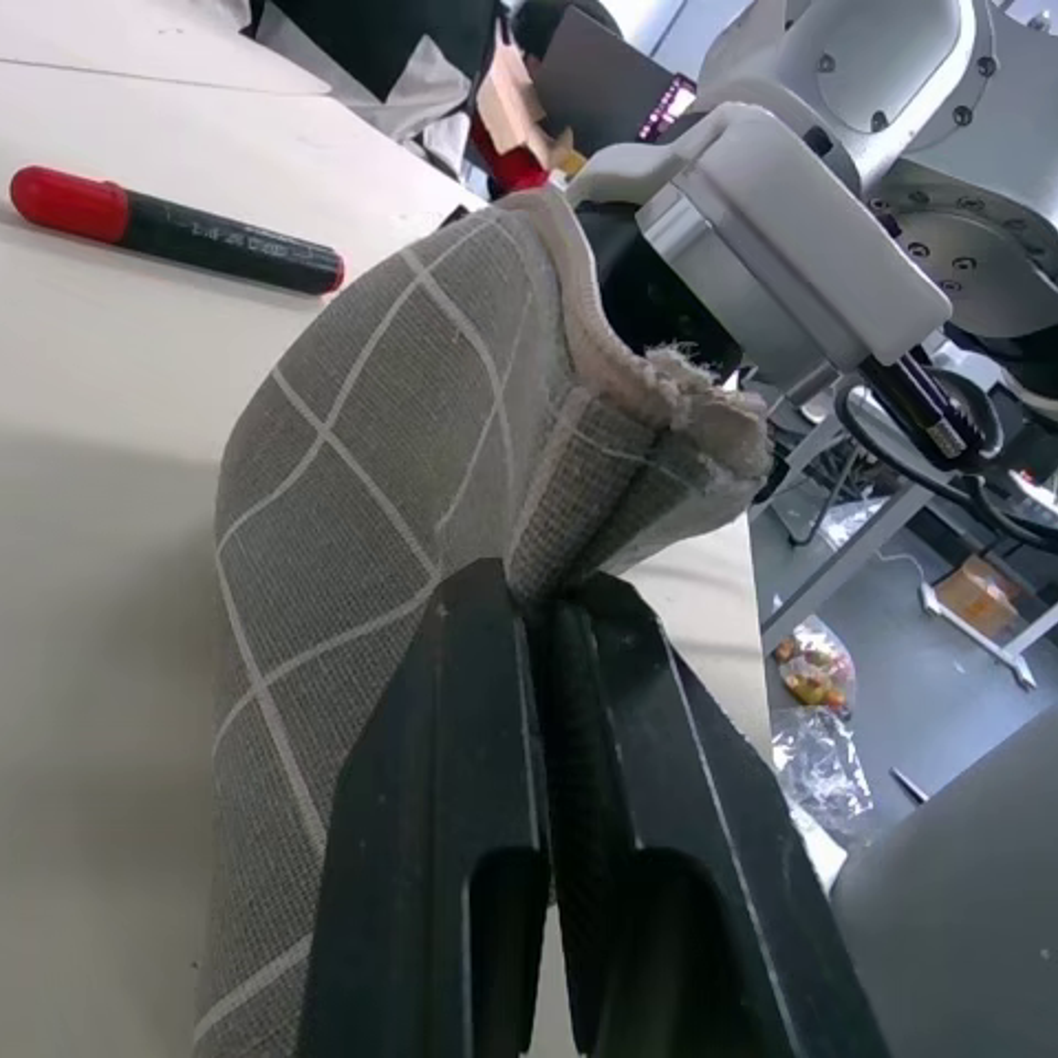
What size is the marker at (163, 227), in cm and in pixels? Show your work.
Real span: about 12.5 cm
Edges: (12, 187), (342, 276)
Span in the image = sqrt((342 - 12)^2 + (276 - 187)^2) = 342 px
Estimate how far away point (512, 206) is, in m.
0.134
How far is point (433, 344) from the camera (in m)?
0.139
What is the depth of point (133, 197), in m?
0.293
